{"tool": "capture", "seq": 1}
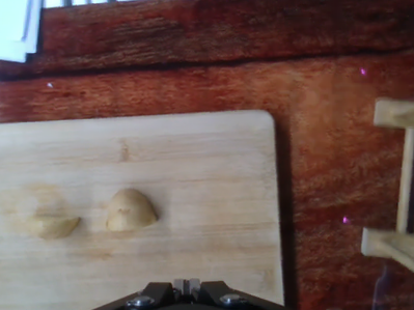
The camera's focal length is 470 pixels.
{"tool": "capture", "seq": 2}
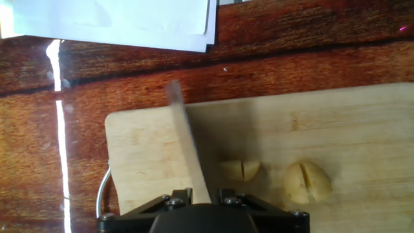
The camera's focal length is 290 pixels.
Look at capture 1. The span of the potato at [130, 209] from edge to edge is 0.039 m.
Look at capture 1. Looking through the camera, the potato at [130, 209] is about 0.383 m away.
